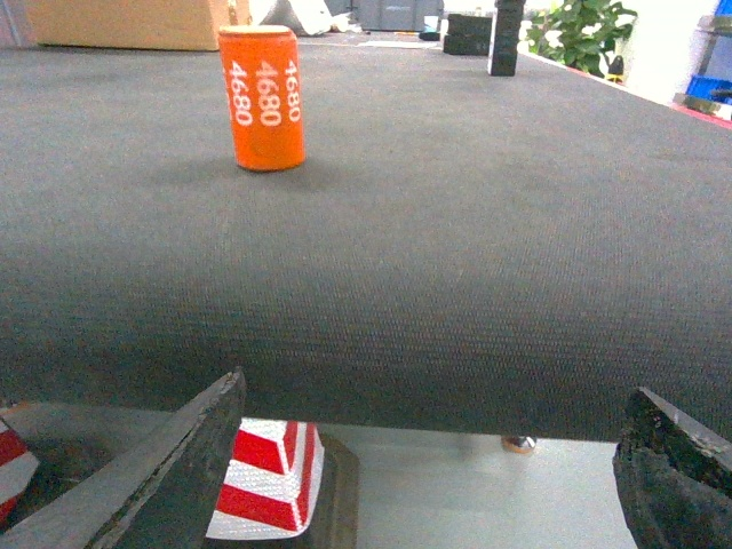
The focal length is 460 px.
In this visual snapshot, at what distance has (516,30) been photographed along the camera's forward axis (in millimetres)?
751

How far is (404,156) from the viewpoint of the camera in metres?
0.341

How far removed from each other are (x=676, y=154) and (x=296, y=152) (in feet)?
0.983

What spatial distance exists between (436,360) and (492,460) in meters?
0.989

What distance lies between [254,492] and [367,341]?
2.166 feet

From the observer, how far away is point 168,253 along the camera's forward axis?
20.8cm

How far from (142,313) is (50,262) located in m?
0.054

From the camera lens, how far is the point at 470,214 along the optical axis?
25.0 centimetres

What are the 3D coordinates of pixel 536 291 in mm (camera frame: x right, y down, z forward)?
(68, 3, 193)

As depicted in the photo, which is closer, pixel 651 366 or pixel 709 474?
pixel 709 474

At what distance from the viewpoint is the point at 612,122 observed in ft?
1.538

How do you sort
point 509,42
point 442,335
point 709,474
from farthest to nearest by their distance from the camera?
point 509,42 → point 442,335 → point 709,474

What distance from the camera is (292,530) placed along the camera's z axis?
77.6cm

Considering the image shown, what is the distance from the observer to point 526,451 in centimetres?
109.3

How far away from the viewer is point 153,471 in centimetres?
7.0

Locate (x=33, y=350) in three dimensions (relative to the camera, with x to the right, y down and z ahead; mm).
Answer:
(-149, 29, 200)

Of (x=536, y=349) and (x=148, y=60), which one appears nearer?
(x=536, y=349)
